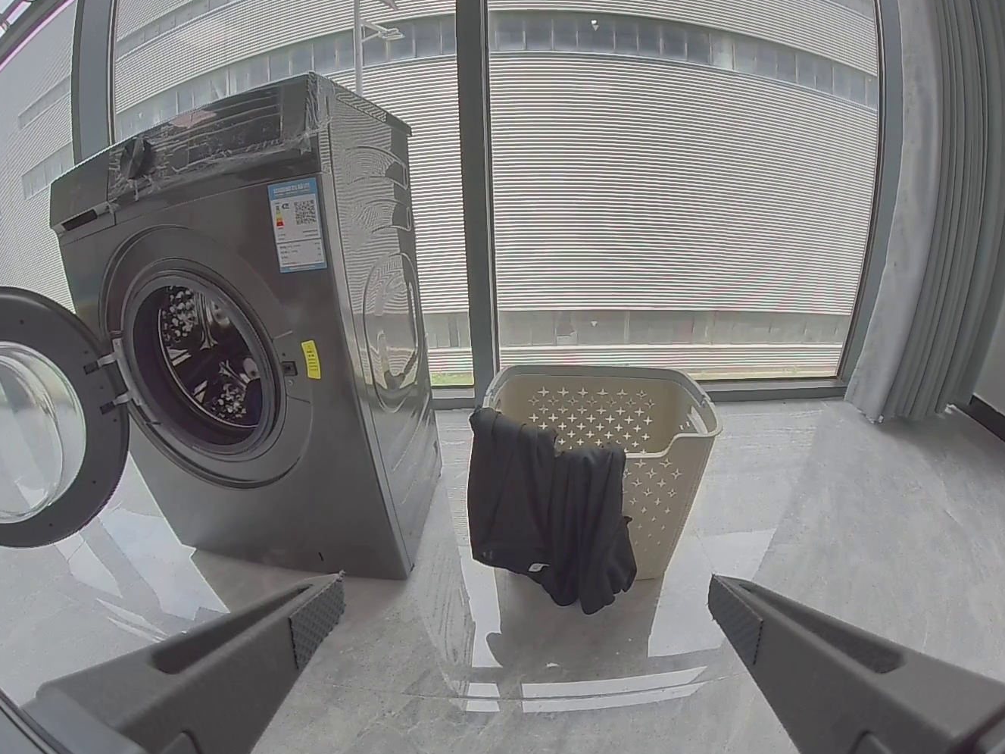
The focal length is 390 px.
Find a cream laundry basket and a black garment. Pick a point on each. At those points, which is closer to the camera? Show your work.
Cream laundry basket: pixel (653, 413), depth: about 78.5 cm
Black garment: pixel (547, 517), depth: about 56.9 cm
Depths: 56.9 < 78.5
Closer to the camera: black garment
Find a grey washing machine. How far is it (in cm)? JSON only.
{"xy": [239, 243], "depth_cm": 42.3}
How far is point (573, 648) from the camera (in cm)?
57.9
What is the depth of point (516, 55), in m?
0.94
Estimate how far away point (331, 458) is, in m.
0.56
